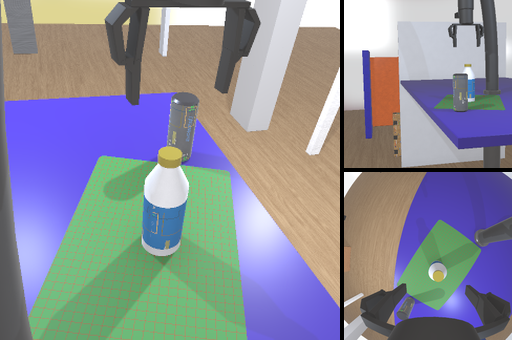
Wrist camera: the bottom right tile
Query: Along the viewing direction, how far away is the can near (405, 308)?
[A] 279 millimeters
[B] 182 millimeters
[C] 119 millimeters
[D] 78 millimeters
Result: [A]
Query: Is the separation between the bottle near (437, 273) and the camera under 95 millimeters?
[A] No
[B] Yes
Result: [A]
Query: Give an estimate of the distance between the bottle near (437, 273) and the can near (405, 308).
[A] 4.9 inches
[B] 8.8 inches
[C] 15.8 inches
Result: [B]
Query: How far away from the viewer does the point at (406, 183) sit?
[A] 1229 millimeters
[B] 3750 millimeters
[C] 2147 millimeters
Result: [A]
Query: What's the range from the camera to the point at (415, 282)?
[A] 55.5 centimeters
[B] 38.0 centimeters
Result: [B]
